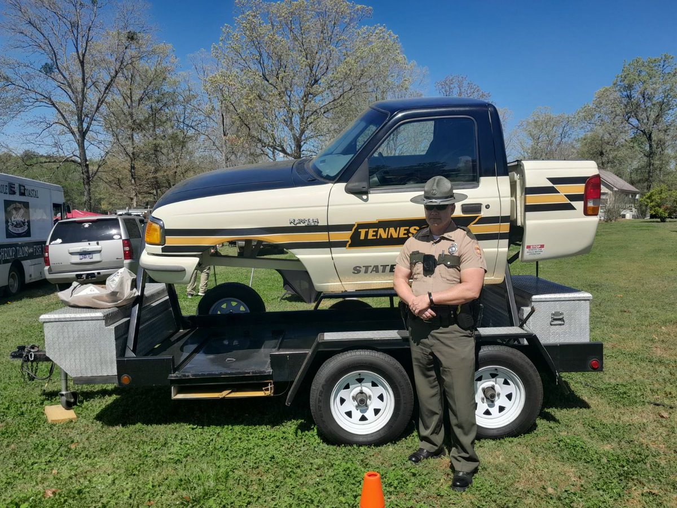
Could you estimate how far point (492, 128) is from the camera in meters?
4.33

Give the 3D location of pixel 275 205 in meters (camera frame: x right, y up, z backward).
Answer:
(-0.53, 0.41, -4.27)

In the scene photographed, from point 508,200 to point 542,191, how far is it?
12.7 inches

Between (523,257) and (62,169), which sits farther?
(62,169)

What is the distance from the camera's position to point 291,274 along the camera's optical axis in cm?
485

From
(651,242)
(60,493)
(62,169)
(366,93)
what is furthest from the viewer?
(62,169)

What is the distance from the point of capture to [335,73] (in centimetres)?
2872

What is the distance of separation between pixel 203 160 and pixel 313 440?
41360 mm

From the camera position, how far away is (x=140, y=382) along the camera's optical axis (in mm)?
4238

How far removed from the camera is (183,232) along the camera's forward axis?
4328mm

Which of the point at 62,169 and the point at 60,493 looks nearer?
the point at 60,493

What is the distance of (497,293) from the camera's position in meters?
5.31

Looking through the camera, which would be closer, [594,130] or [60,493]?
[60,493]

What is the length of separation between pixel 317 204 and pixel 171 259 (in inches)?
52.8

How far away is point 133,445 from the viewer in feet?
14.1

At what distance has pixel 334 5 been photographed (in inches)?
1124

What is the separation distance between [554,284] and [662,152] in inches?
2400

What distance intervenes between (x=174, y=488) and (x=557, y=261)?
615 inches

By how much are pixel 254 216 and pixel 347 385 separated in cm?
159

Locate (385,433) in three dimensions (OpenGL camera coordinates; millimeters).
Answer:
(378, -1439, -4109)

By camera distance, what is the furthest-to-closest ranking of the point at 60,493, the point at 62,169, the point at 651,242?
the point at 62,169 > the point at 651,242 > the point at 60,493

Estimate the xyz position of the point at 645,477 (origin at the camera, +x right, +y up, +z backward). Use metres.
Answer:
(2.17, -1.59, -3.63)

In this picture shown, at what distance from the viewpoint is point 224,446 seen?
13.9 feet
